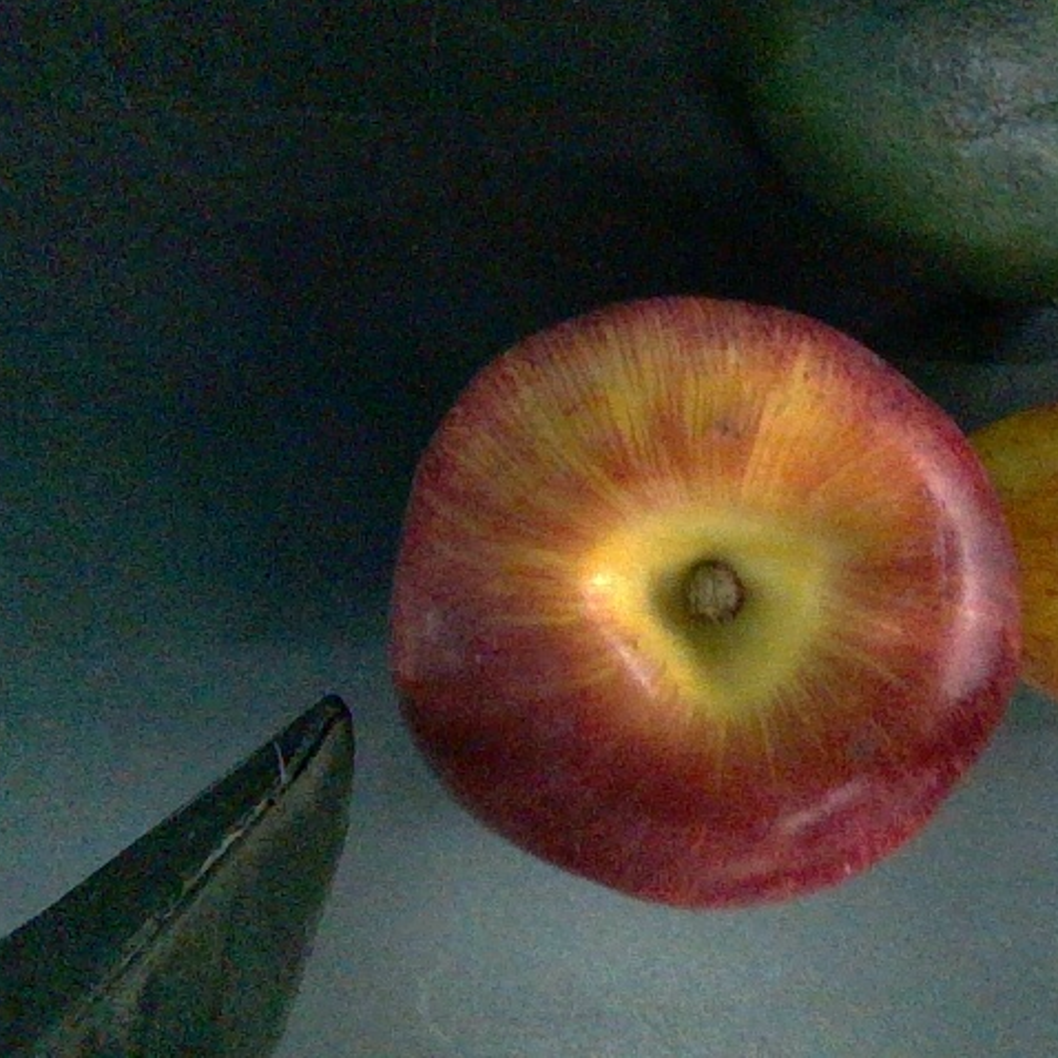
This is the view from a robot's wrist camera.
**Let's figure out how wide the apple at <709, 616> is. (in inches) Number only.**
2.7

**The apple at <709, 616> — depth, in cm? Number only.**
9.4

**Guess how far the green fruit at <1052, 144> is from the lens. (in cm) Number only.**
12.1

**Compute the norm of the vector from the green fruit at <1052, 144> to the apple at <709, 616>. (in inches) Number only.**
3.3

